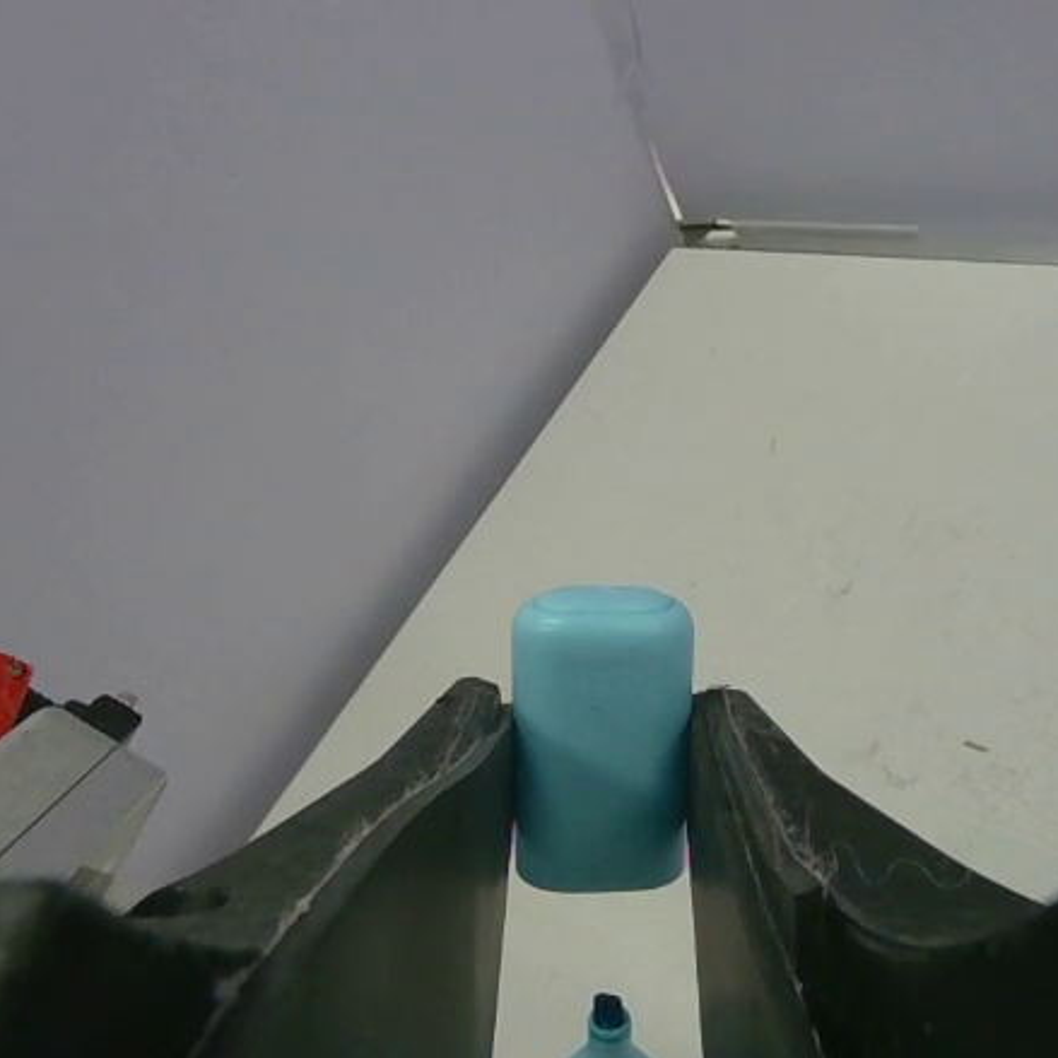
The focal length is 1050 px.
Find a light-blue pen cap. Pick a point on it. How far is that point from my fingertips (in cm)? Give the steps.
Where the fingertips would meet: pixel (600, 705), depth ≈ 14.9 cm
Light-blue pen cap: pixel (603, 637), depth ≈ 12.9 cm
Forward = object depth - fingertip depth = 12.9 - 14.9 = -2.0 cm
Right of the fingertips ≈ 0.1 cm
Down from the fingertips ≈ -1.1 cm
Straight-line distance = sqrt(forward^2 + right^2 + down^2) = sqrt((-2.0)^2 + 0.1^2 + (-1.1)^2) = 2.3 cm
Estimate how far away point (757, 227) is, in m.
0.88
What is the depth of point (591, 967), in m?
0.52
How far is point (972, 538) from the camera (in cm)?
59.3
